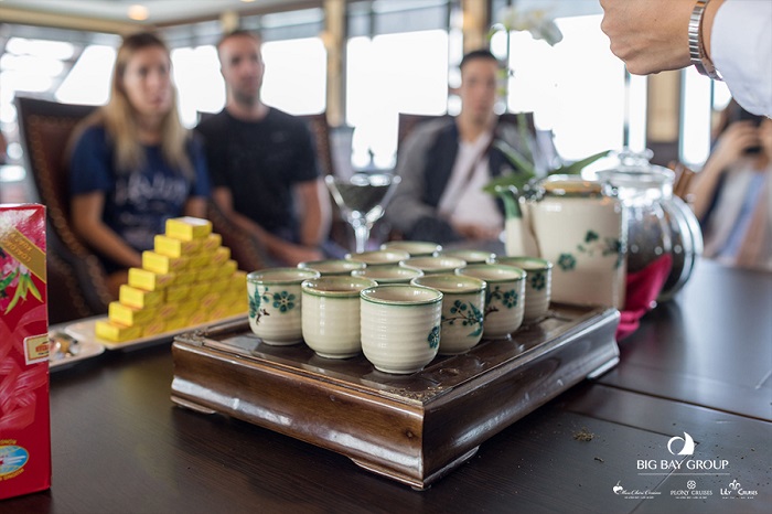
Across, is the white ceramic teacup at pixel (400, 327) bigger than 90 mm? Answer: nope
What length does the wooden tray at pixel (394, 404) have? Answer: A ruler laid along the wooden tray at pixel (394, 404) would read about 370 mm.
